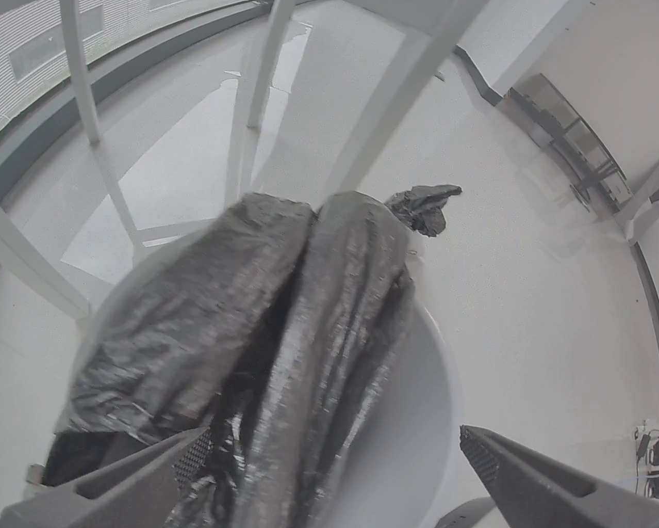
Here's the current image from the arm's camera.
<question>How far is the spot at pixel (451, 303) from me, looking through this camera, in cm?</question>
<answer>52.5 cm</answer>
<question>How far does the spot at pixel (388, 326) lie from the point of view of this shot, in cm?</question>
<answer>14.1 cm</answer>
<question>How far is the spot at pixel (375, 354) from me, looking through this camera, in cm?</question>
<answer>13.0 cm</answer>
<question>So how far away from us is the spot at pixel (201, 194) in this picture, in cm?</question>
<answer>44.4 cm</answer>
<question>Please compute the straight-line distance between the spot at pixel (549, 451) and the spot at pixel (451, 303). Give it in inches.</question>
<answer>18.7 in</answer>
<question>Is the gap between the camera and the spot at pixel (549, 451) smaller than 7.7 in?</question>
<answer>Nope</answer>
